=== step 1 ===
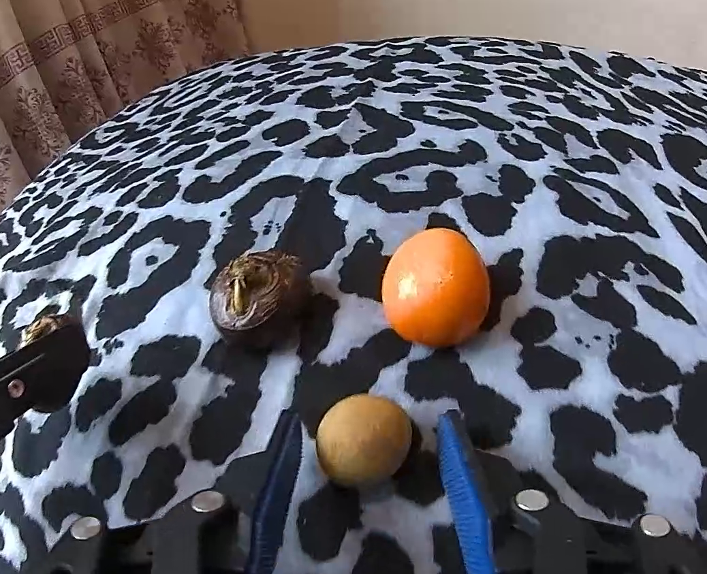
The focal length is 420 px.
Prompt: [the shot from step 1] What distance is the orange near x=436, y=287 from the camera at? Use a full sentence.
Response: Measured from the camera, the orange near x=436, y=287 is 12.9 cm away.

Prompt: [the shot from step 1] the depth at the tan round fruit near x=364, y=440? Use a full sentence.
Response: From the look of it, the tan round fruit near x=364, y=440 is 10.7 cm from the camera.

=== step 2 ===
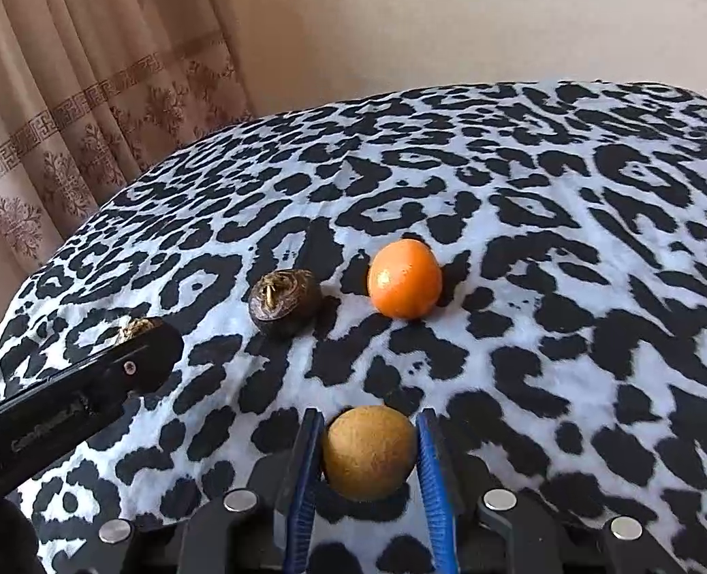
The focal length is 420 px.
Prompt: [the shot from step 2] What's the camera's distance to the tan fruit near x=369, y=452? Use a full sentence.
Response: The tan fruit near x=369, y=452 lies at roughly 10.3 cm from the camera.

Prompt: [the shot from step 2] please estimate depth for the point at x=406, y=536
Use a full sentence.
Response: The photo places the point at x=406, y=536 at a depth of 13.2 cm.

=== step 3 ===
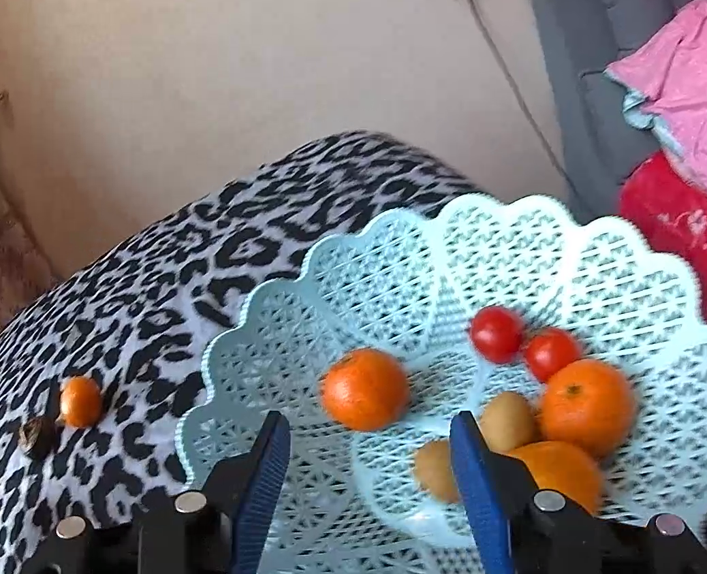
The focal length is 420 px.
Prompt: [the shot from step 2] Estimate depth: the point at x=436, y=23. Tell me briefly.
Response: The depth at the point at x=436, y=23 is 89.2 cm.

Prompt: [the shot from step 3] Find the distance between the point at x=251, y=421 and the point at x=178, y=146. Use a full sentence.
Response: distance from the point at x=251, y=421 to the point at x=178, y=146 is roughly 109.0 cm

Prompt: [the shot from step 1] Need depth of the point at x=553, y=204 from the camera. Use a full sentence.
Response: Seen from the camera, the point at x=553, y=204 lies at a depth of 17.3 cm.

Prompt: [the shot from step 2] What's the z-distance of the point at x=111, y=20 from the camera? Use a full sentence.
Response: The point at x=111, y=20 appears at a camera distance of 69.5 cm.

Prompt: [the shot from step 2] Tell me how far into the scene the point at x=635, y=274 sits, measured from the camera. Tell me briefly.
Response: The point at x=635, y=274 sits 18.5 cm from the camera.

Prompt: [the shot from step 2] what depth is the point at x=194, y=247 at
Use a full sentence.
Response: The distance from the camera to the point at x=194, y=247 is 31.4 cm.

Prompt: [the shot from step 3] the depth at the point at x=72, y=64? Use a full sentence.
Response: From the lens, the point at x=72, y=64 is about 86.2 cm away.

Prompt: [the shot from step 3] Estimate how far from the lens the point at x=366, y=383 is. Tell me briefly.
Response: The point at x=366, y=383 sits 17.4 cm from the camera.

